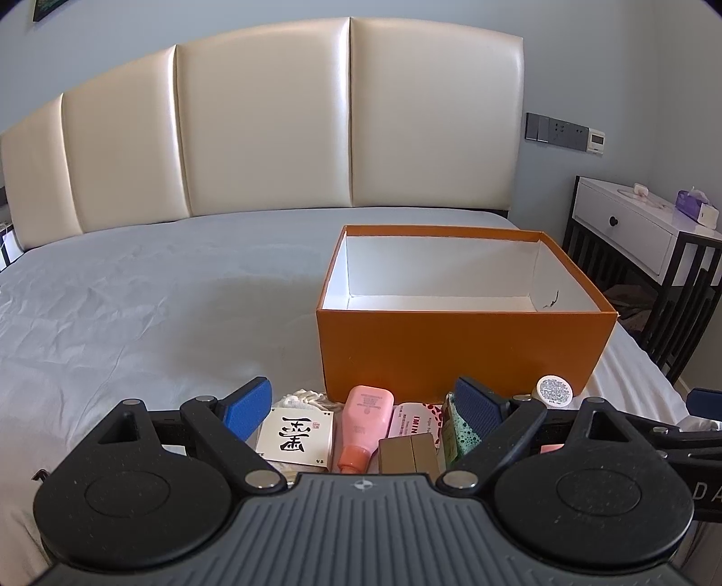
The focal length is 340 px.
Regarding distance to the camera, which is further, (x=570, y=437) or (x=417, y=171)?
(x=417, y=171)

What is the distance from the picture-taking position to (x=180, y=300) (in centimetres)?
51.4

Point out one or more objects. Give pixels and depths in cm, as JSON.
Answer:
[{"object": "open orange box", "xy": [465, 343], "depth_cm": 28.5}, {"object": "pink bottle", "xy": [363, 419], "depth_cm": 28.5}, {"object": "grey bed sheet", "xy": [136, 316], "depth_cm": 47.4}, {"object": "cream padded headboard", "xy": [271, 126], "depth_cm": 74.2}, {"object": "brown box", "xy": [409, 453], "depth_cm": 23.6}, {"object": "white card box", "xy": [298, 435], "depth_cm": 28.1}]

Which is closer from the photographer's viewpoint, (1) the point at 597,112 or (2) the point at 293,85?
(2) the point at 293,85

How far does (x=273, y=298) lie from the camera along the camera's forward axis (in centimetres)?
51.5

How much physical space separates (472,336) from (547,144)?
920mm

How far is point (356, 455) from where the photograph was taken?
0.27 meters

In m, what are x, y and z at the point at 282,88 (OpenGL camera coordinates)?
(-0.195, 0.520, -0.691)

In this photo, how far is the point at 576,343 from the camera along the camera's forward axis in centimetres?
28.0

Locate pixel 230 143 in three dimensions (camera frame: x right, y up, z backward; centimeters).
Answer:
(-34.1, 40.5, -75.5)

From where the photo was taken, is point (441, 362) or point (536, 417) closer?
point (536, 417)

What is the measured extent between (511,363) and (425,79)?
722 millimetres

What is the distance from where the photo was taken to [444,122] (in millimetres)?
753

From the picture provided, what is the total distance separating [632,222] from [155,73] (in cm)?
132.7

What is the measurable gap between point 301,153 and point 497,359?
710mm

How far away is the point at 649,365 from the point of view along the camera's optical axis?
348mm

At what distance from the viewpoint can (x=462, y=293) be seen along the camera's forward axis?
0.50 metres

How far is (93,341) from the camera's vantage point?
41.1 cm
